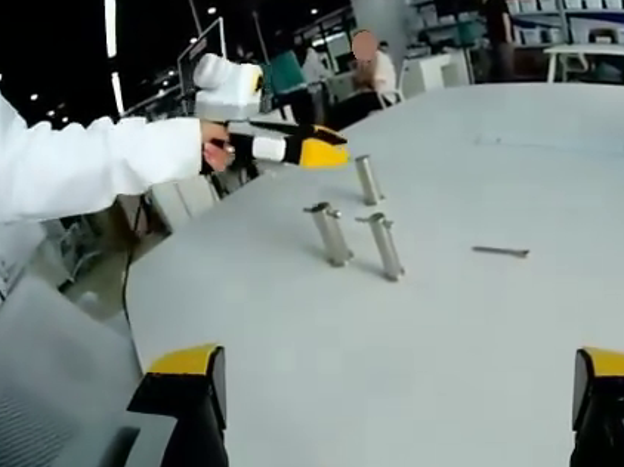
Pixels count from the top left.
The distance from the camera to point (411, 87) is 3178 mm.
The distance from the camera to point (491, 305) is 198 mm.
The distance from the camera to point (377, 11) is 4755 mm.
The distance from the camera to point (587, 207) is 225 mm.
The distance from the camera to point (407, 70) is 3088 mm.
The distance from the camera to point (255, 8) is 1664 mm.
